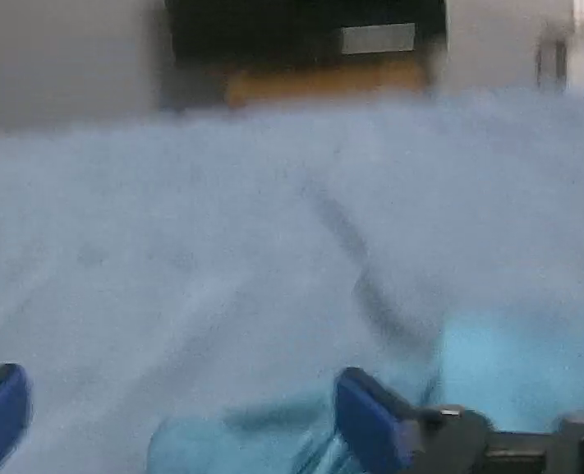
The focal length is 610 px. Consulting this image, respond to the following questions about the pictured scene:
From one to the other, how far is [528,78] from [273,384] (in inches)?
74.78

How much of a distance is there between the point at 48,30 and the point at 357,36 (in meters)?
1.077

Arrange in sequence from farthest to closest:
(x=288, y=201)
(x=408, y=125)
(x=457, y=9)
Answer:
(x=457, y=9) → (x=408, y=125) → (x=288, y=201)

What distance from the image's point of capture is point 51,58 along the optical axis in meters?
1.990

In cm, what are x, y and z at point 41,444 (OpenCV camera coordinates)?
(-10.5, 9.0, 23.7)

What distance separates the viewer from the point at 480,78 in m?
1.922

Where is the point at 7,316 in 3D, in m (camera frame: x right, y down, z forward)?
(-0.173, 0.050, 0.346)

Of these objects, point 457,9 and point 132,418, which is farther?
point 457,9

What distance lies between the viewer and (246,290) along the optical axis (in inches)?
14.91

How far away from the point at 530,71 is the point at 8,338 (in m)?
1.948

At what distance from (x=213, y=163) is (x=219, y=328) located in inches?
12.04

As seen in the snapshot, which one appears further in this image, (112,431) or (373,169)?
(373,169)

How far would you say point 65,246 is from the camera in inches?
17.60

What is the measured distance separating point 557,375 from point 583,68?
5.664ft

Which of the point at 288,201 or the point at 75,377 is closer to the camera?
the point at 75,377

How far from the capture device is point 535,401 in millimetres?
256

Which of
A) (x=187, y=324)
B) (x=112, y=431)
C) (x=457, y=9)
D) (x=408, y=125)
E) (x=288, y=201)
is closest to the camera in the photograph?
(x=112, y=431)

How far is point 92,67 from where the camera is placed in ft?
6.553

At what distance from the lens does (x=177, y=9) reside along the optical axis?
68.47 inches

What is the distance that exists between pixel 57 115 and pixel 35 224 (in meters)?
1.749

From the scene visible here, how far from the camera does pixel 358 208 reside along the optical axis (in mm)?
486

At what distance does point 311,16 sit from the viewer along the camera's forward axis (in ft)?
5.717

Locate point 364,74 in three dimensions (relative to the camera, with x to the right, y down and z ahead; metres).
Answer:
(0.221, -0.470, 1.747)
